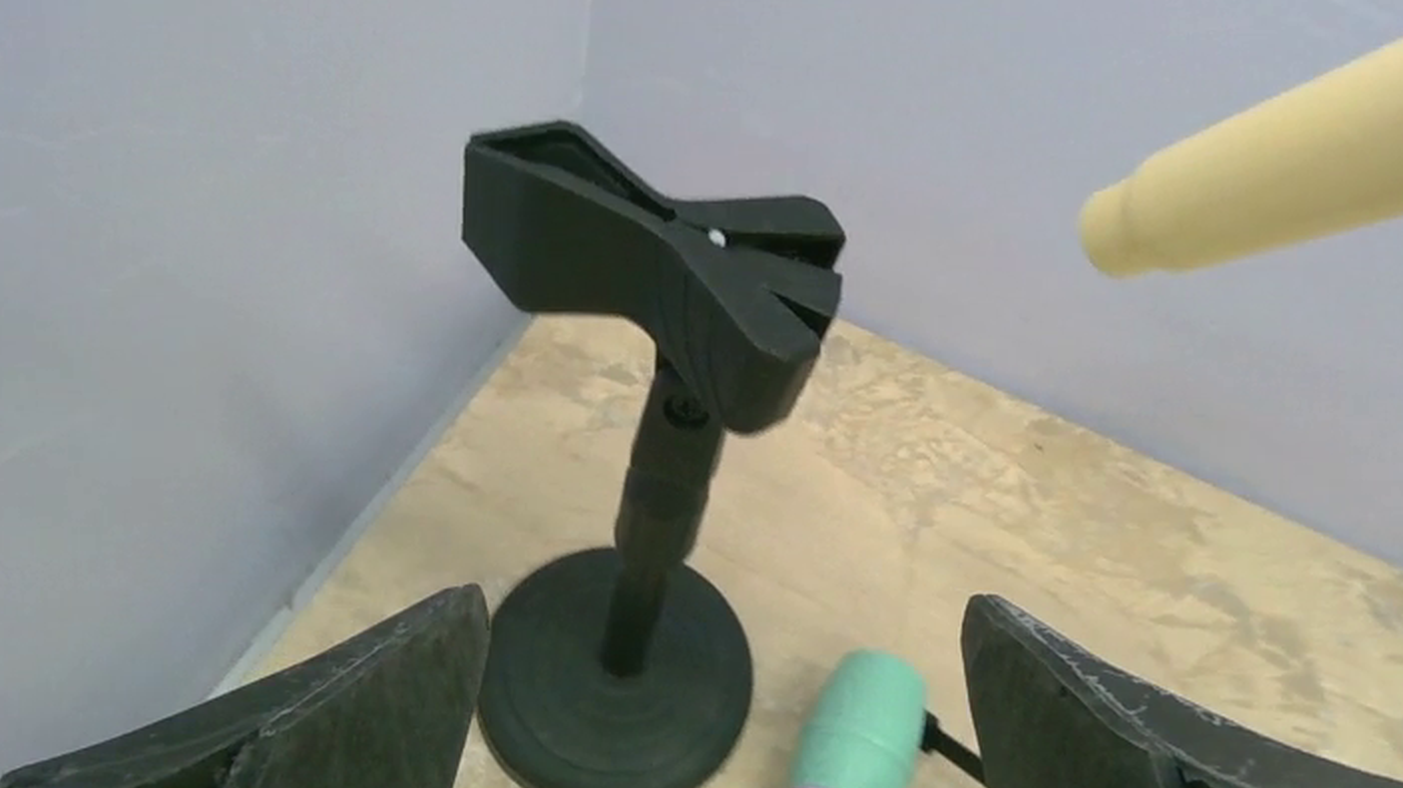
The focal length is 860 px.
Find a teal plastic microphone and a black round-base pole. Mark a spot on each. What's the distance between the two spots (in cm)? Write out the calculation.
Teal plastic microphone: pixel (857, 753), depth: about 31.2 cm
Black round-base pole: pixel (615, 697), depth: about 32.3 cm
Offset across the image: about 9.1 cm
Depth offset = 32.3 - 31.2 = 1.1 cm
Straight-line distance = sqrt(offset across the image^2 + depth offset^2) = sqrt(9.1^2 + 1.1^2) = 9.2 cm
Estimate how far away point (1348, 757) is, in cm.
41.3
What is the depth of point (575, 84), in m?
0.45
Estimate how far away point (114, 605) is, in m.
0.26
